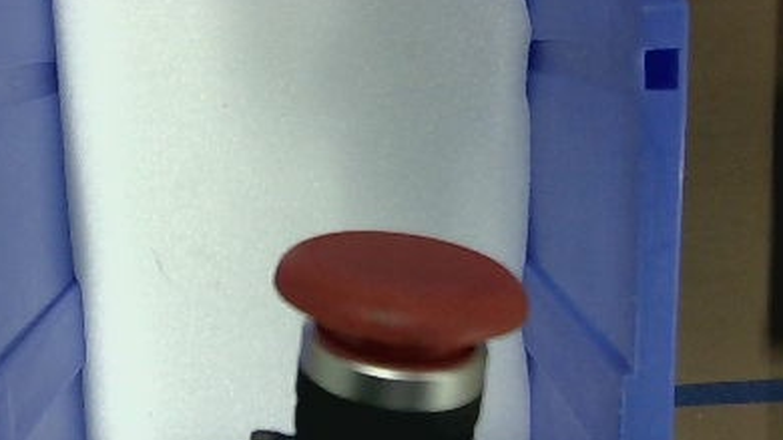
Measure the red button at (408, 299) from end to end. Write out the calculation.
Actual size ≈ 3.5 cm
Endpoints: (280, 289), (526, 310)
Size in the image = sqrt((526 - 280)^2 + (310 - 289)^2) = 247 px
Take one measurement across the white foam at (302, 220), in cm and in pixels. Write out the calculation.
Actual size ≈ 16.9 cm
Endpoints: (75, 235), (526, 206)
Size in the image = sqrt((526 - 75)^2 + (235 - 206)^2) = 452 px
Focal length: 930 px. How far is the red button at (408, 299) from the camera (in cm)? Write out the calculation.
Distance = focal length * actual size / size in the image = 930 * 3.5 / 247 = 13.2 cm
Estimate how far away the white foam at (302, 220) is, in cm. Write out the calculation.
Distance = focal length * actual size / size in the image = 930 * 16.9 / 452 = 34.8 cm
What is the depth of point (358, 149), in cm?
34.5
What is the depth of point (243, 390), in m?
0.360
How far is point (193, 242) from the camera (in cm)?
35.1
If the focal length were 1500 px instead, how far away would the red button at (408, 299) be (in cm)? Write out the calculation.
Distance = focal length * actual size / size in the image = 1500 * 3.5 / 247 = 21.3 cm
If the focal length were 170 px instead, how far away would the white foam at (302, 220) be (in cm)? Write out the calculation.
Distance = focal length * actual size / size in the image = 170 * 16.9 / 452 = 6.4 cm
